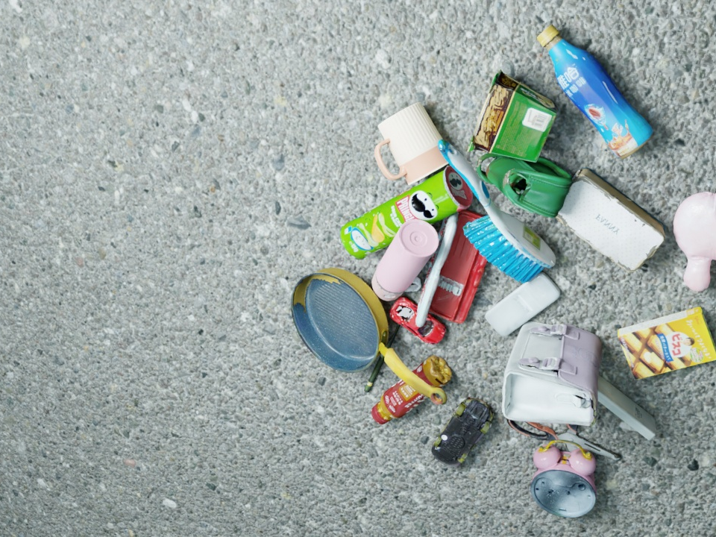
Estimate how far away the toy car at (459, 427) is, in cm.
127.8
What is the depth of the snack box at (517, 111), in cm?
102.0
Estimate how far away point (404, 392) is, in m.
1.24
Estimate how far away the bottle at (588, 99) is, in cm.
100.1
